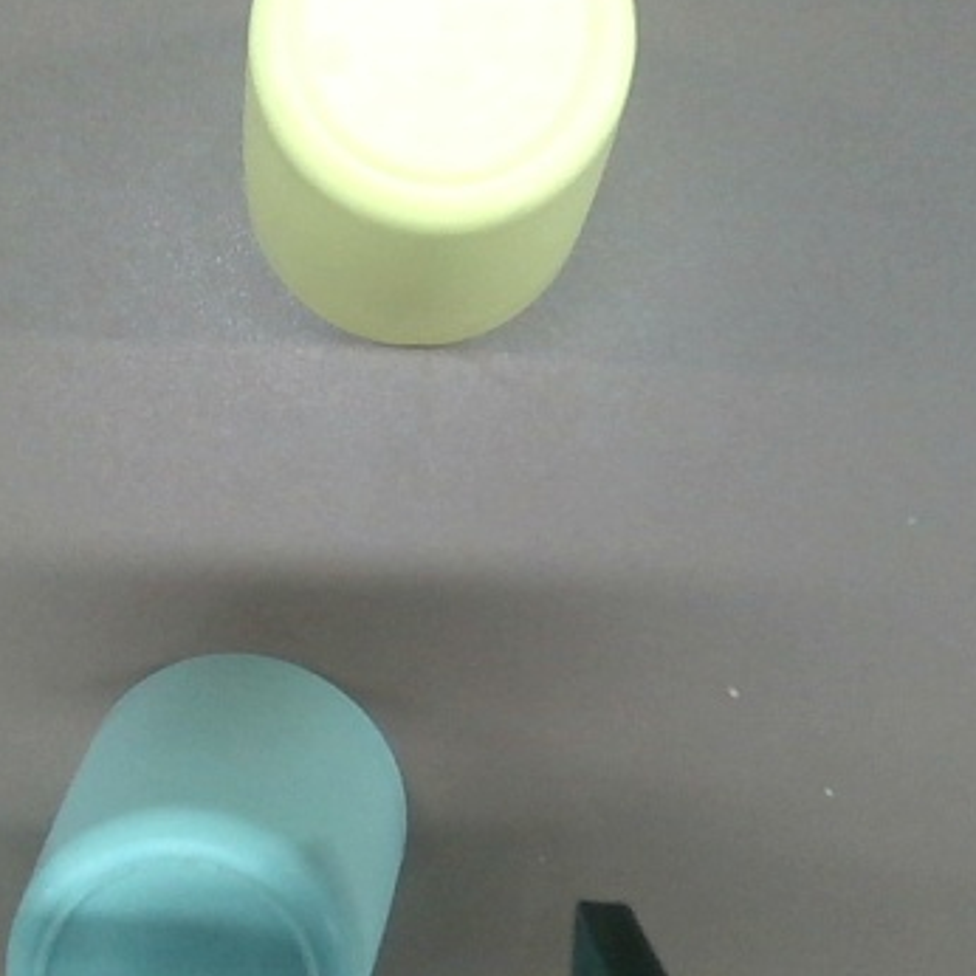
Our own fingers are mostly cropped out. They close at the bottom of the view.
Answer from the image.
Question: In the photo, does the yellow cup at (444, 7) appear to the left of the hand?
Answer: No.

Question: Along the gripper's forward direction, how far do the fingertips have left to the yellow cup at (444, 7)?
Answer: 8 millimeters.

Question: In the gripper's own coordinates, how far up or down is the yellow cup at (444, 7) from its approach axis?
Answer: 135 millimeters up.

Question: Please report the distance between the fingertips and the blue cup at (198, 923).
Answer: approx 10 millimeters

